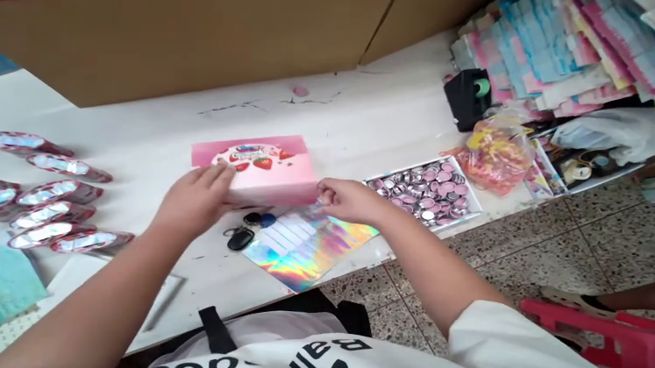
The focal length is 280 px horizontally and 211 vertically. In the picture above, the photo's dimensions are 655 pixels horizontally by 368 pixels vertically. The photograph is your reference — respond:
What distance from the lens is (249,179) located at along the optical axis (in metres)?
0.415

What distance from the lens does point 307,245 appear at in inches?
21.17

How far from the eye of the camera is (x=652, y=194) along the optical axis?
1.798m

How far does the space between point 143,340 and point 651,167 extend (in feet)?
8.312

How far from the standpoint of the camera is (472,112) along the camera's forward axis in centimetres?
66.1

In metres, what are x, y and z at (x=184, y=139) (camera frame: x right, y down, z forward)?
(-0.278, -0.109, 0.559)

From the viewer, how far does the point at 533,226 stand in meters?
1.536

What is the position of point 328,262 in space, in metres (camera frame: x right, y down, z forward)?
(0.002, 0.213, 0.533)

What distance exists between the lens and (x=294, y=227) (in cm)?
54.2

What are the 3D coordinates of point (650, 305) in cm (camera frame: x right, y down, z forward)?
(137.2, 68.5, 110.7)

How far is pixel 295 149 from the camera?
1.544ft

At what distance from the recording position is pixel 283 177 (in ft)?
1.378

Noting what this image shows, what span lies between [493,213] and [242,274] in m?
0.598

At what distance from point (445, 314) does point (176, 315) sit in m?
0.460

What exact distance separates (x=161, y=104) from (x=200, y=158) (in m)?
0.212

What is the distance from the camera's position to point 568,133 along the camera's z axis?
2.154ft

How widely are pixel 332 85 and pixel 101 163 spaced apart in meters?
0.503

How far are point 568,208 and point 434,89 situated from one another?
1552 millimetres
